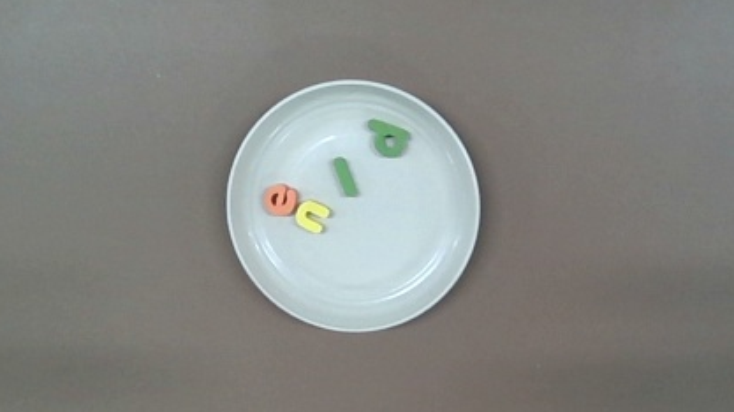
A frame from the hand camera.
The breadth of the plate at pixel (391, 249) is about 0.20 metres.
The camera depth at the plate at pixel (391, 249) is 0.56 metres.
